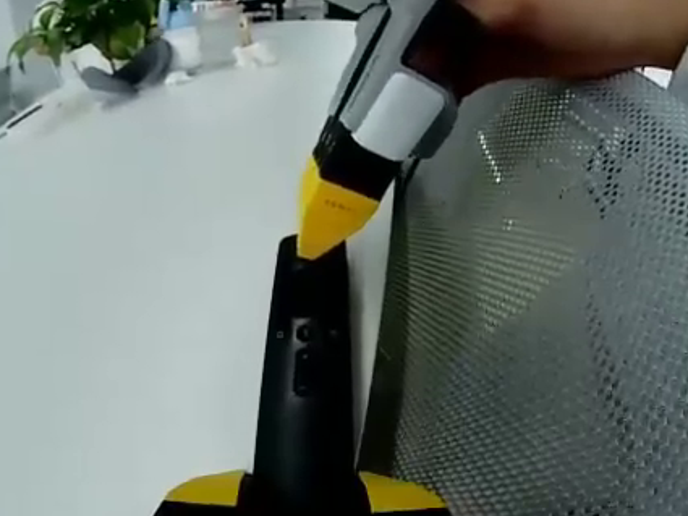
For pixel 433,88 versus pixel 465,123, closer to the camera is pixel 433,88.
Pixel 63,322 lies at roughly 150 mm from the camera.
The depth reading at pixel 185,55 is 513 mm.
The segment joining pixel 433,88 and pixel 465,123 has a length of 145 mm.
